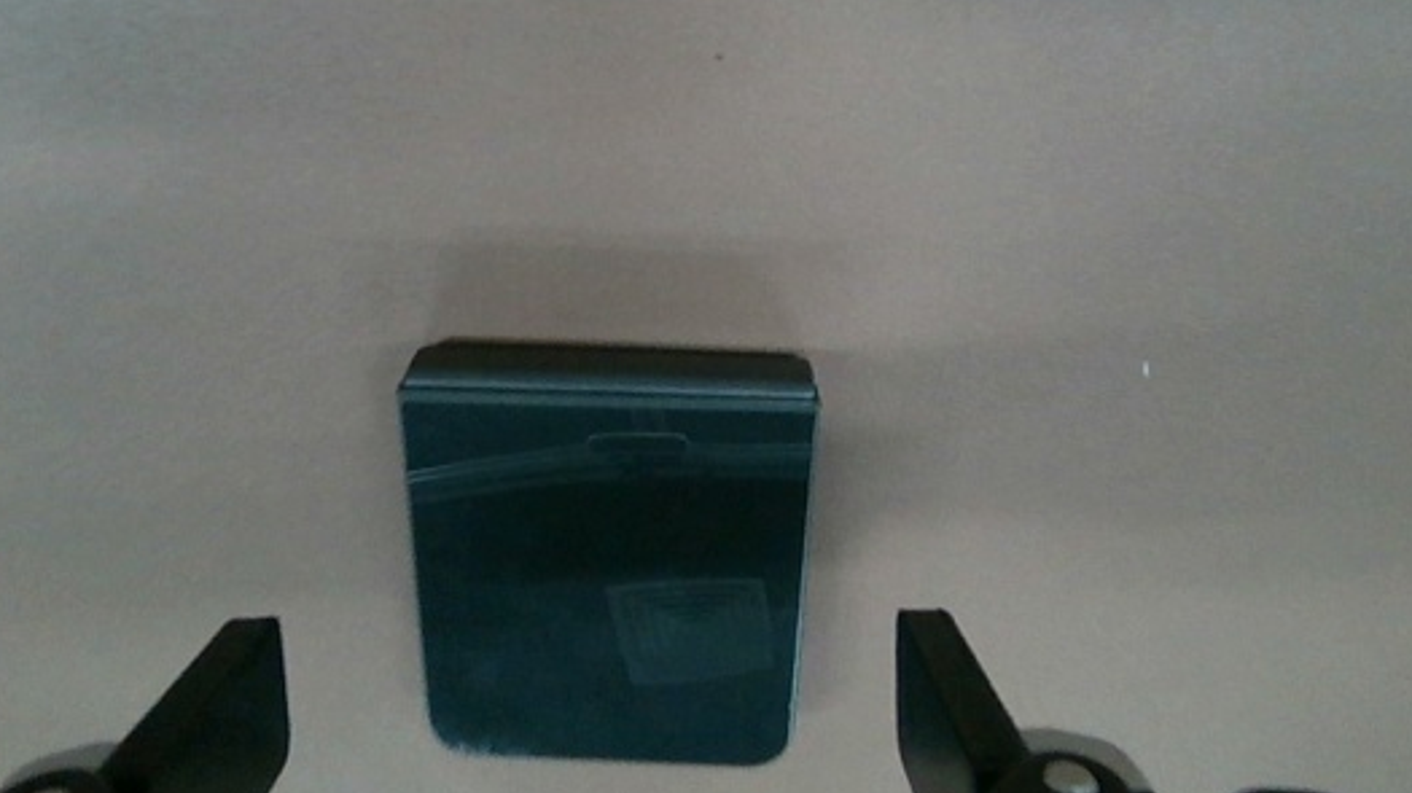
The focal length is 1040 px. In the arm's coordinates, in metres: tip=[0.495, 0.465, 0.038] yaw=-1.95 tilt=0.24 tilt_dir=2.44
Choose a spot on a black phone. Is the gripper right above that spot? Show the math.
Black phone: at (609, 555)
Spot straight below the gripper: (604, 563)
Error right in the image ≈ 0.001 m
Error up in the image ≈ 0.003 m
Image right, in the arm's axes = (cos(yaw), sin(yaw)) = (cos(-1.95), sin(-1.95)) = (-0.370, -0.929)
Image up, in the arm's axes = (-sin(yaw), cos(yaw)) = (0.929, -0.370)
Move = error right × image right + error up × image up = 0.001 × (-0.370, -0.929) + 0.003 × (0.929, -0.370) = (0.002, -0.002) m
Target = tip + move = (0.495, 0.465) + (0.002, -0.002) = (0.497, 0.463) m
Distance to move = √(0.002² + (-0.002)²) = 0.003 m
Lined up (within 0.02 m)? 0.003 < 0.02, so yes
